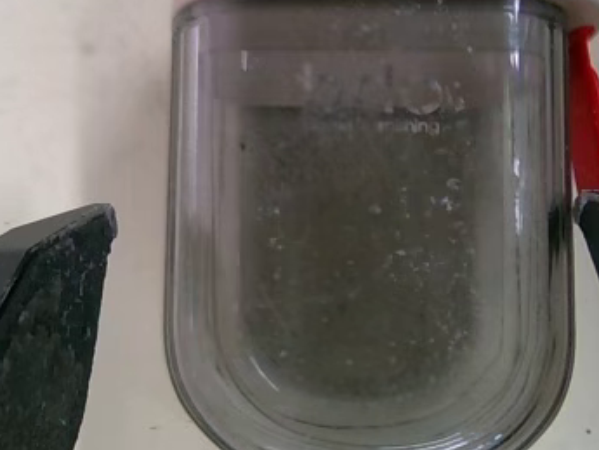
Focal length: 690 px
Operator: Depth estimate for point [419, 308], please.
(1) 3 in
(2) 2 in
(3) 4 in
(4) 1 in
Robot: 3
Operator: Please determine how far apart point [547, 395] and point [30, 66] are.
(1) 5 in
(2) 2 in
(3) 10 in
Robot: 1
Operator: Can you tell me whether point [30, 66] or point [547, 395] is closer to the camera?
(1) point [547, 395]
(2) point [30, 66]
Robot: 1
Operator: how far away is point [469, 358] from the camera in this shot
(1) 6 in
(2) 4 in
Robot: 2
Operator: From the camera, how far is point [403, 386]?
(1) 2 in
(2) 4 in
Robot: 2
